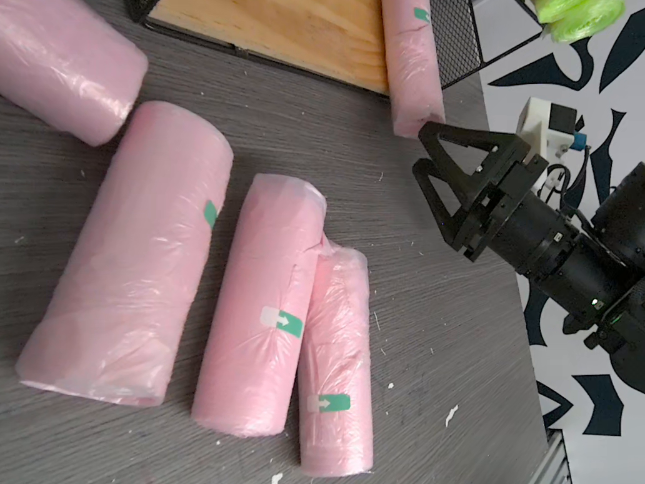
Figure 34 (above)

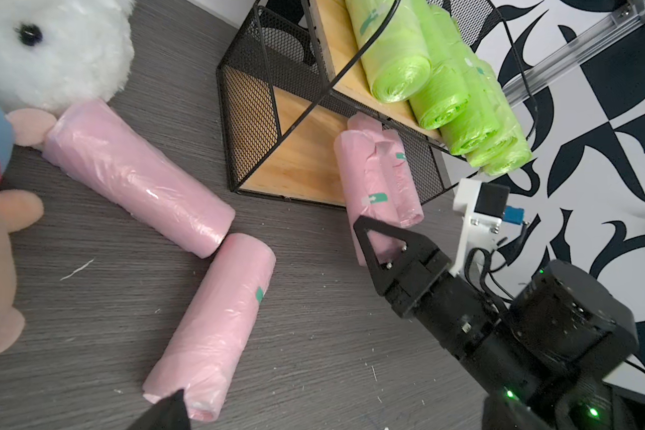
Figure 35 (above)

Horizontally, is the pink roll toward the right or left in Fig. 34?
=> left
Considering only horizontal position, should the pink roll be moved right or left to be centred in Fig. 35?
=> right
